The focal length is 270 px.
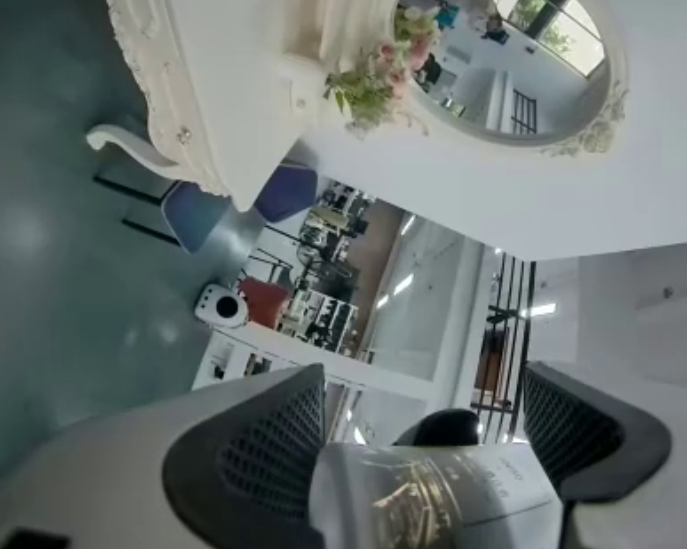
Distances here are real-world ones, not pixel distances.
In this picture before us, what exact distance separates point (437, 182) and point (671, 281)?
186.76 inches

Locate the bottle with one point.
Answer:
[437, 535]

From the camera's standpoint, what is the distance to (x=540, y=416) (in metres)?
0.067

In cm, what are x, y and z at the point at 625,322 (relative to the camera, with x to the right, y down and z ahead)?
(455.1, 100.6, 289.4)

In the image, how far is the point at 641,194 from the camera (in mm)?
519

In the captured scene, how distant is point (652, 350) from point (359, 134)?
5.239 meters

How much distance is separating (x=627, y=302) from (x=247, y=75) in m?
5.562

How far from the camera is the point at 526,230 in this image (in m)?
1.064

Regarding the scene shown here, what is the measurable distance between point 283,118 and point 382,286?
19.164ft

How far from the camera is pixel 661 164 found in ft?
1.270

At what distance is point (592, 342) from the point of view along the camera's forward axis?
329.5 cm

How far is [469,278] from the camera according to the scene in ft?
10.656

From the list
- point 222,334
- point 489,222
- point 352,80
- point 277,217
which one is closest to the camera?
point 352,80

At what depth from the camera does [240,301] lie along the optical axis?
8.171ft

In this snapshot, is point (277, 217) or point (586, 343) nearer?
point (277, 217)

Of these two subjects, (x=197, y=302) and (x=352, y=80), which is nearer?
(x=352, y=80)

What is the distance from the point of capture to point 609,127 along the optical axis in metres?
0.397

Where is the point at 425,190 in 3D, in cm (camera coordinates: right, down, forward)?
(34.9, -36.9, 110.2)
